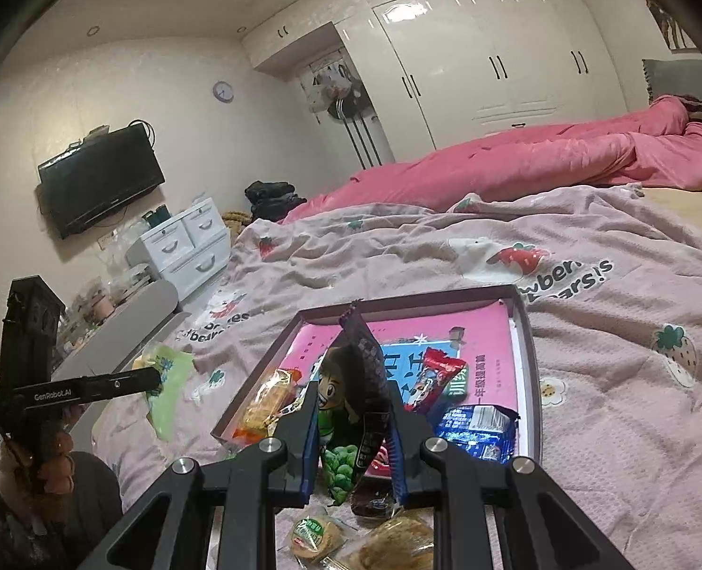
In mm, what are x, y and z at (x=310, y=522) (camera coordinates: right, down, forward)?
(-30, 168, 154)

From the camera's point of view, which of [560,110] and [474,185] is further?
[560,110]

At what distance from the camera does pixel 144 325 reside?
1.084 m

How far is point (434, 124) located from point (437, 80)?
1.401 feet

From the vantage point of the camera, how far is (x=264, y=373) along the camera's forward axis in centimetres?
34.1

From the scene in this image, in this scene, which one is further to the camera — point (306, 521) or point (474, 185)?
point (474, 185)

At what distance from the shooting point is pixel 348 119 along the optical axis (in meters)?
2.989

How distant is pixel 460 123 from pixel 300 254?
7.344 feet

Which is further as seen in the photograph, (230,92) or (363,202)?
(230,92)

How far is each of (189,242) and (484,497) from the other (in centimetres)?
167.5

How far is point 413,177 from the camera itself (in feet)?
2.486

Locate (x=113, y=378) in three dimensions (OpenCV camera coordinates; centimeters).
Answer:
(-18.0, 6.4, 15.5)

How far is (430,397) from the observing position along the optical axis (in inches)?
8.18

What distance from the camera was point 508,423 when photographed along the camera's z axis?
0.167 metres

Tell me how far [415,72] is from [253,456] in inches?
108.93

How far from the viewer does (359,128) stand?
3.025 m

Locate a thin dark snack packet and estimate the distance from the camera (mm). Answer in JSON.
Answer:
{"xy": [365, 371], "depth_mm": 98}

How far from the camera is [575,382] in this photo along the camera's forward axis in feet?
0.603
